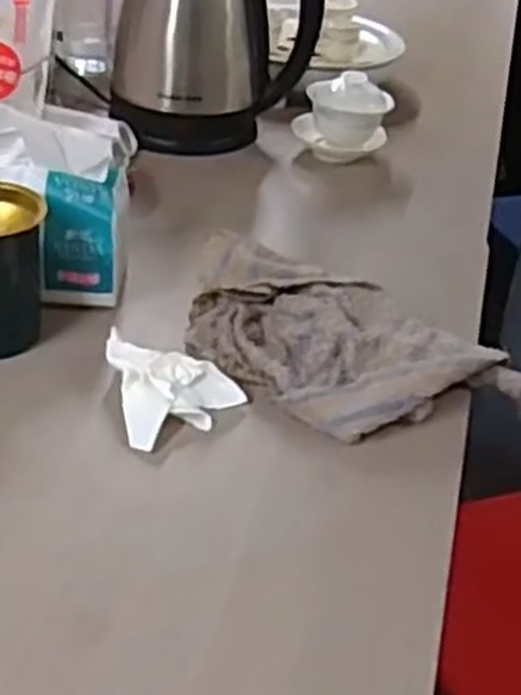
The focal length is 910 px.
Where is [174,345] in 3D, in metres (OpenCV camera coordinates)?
(-0.061, -0.002, 0.654)

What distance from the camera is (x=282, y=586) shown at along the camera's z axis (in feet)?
1.619

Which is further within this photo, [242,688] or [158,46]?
[158,46]

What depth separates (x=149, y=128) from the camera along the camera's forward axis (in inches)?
36.58

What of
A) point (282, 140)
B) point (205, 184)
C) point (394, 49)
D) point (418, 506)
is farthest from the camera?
point (394, 49)

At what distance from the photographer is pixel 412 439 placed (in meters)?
0.602

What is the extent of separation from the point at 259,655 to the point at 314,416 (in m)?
0.171

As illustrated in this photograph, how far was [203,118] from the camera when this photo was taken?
92.6 cm

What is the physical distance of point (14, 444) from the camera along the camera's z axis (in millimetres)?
557

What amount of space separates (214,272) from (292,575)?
24.7cm

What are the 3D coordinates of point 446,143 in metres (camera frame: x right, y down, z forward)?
(0.206, -0.226, 0.997)

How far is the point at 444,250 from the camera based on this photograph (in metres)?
0.814

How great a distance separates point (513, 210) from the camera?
1400mm

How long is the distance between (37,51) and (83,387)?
33.6 centimetres

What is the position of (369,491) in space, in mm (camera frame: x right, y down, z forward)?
(66, 86, 562)

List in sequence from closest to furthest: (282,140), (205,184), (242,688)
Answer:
1. (242,688)
2. (205,184)
3. (282,140)

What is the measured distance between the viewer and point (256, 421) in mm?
598

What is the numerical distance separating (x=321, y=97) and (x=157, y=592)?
23.38 inches

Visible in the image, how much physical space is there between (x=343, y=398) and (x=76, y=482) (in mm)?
175

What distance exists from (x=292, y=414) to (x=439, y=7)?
45.35 inches

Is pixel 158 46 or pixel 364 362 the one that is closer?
pixel 364 362

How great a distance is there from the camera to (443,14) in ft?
4.862

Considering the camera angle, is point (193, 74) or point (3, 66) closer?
point (3, 66)
